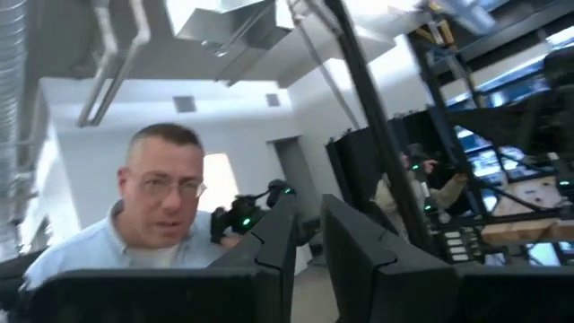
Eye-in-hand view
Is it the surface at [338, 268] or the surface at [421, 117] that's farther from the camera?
surface at [421, 117]
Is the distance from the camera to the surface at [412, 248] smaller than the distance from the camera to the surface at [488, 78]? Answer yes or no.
Yes.
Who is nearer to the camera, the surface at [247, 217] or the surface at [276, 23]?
surface at [247, 217]
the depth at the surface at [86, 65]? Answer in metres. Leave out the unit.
3.09
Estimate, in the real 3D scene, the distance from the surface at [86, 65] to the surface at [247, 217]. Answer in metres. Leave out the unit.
3.38
